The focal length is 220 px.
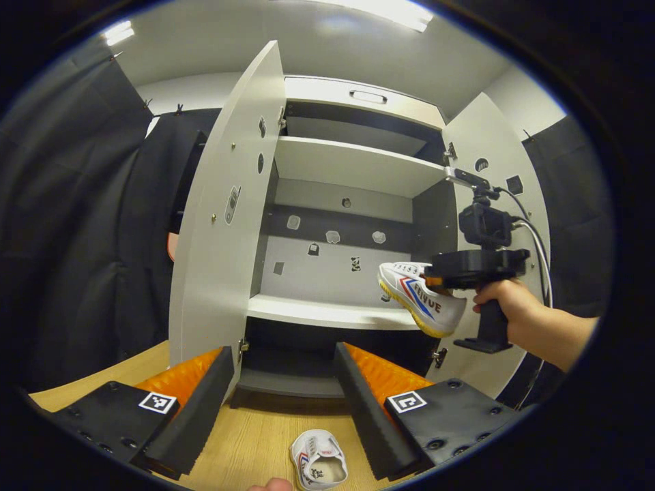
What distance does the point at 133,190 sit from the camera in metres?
0.658

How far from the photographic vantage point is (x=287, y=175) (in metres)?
0.712

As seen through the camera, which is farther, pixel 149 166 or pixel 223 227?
pixel 149 166

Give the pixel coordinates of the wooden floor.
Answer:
(250, 443)

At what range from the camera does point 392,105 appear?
0.538 m

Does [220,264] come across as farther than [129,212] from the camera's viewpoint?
No

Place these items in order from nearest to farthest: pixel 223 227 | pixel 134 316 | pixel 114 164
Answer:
pixel 223 227, pixel 114 164, pixel 134 316

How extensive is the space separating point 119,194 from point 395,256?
1.160 metres

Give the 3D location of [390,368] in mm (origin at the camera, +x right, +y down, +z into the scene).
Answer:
(41, 80, 106)

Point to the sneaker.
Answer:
(421, 296)

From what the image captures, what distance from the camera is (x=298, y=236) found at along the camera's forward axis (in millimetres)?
705

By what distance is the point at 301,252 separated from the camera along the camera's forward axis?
2.293 feet

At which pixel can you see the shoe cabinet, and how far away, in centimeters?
[346, 164], 59.7 centimeters

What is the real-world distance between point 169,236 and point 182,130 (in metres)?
0.688

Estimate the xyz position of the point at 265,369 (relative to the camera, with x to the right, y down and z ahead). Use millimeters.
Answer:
(-152, 386, 486)

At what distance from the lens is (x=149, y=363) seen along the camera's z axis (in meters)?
0.420

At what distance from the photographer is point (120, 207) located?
0.603 m

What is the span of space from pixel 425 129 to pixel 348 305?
0.703 m

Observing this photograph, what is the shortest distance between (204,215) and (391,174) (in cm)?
58.9

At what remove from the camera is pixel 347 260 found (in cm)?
71.8
